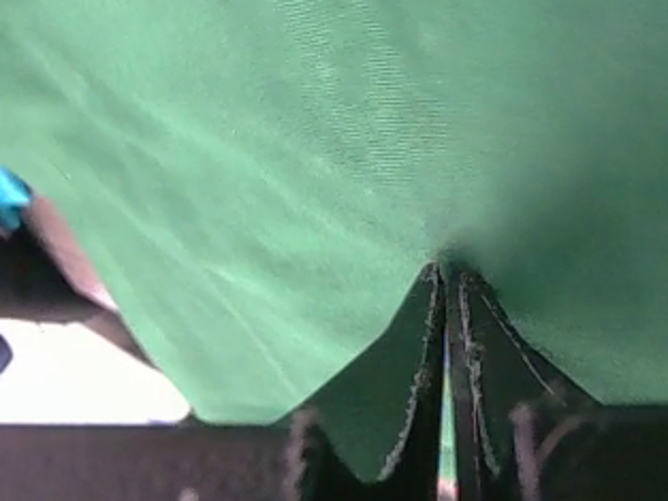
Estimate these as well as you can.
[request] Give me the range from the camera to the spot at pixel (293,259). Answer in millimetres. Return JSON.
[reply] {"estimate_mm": 175}
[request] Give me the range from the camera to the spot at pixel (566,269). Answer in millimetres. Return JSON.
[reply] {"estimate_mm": 126}
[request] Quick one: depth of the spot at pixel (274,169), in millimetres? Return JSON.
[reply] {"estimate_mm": 159}
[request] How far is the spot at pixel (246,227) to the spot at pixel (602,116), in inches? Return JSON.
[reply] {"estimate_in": 3.7}
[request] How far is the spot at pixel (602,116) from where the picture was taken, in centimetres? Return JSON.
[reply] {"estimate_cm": 10.3}
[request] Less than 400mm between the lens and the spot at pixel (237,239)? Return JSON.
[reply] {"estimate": true}
